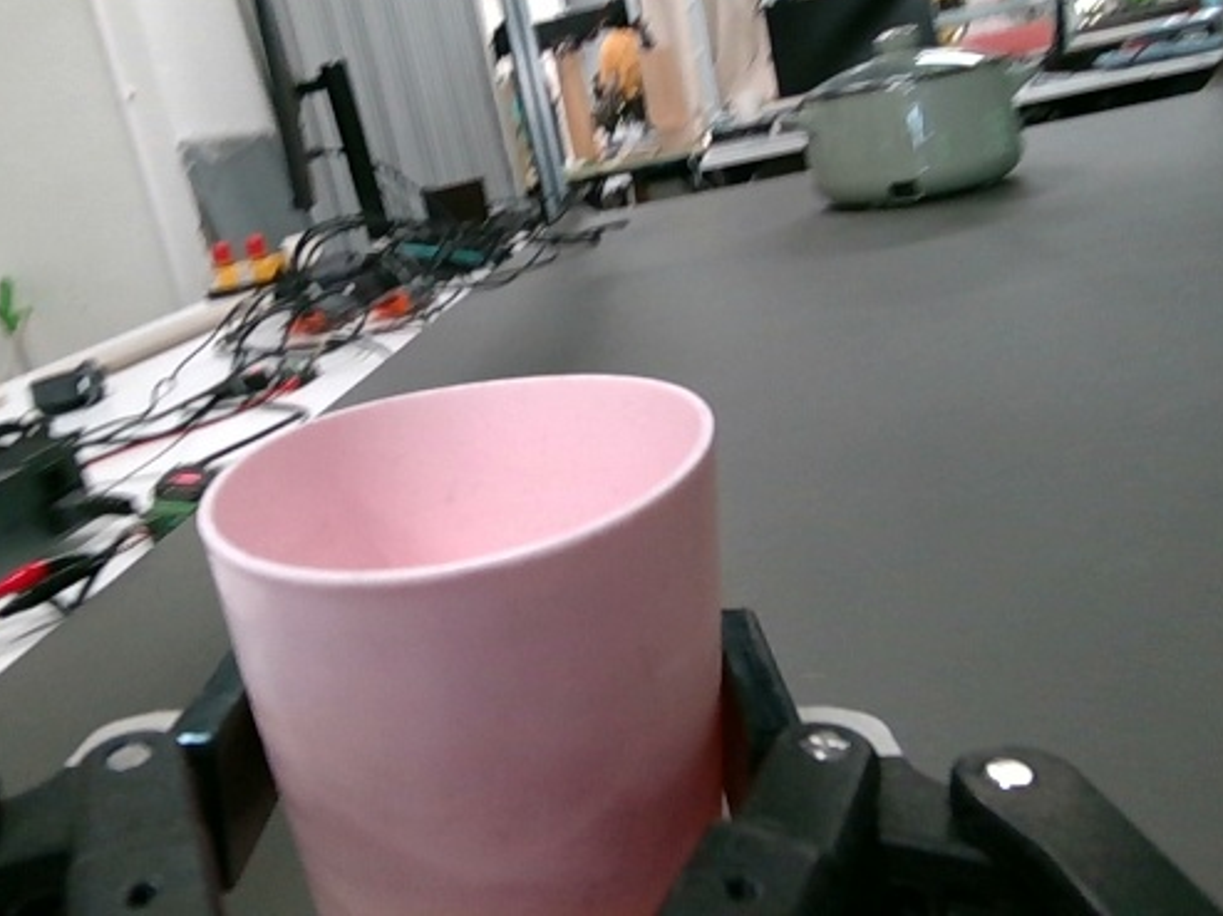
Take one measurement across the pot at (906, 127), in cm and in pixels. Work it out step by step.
Physical size: about 22.7 cm
Edges: (809, 139), (1011, 89)
Size in the image = sqrt((1011 - 809)^2 + (139 - 89)^2) = 208 px
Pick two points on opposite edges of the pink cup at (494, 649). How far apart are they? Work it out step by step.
Physical size: about 5.7 cm
Edges: (240, 656), (719, 643)
Size in the image = sqrt((719 - 240)^2 + (656 - 643)^2) = 479 px
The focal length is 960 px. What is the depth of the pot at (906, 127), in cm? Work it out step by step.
Distance from the camera = focal length * physical size / size in the image = 960 * 22.7 / 208 = 104.8 cm
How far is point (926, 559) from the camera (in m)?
0.334
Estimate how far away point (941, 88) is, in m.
1.046
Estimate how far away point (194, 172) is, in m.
2.521
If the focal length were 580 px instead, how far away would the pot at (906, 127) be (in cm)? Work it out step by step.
Distance from the camera = focal length * physical size / size in the image = 580 * 22.7 / 208 = 63.3 cm
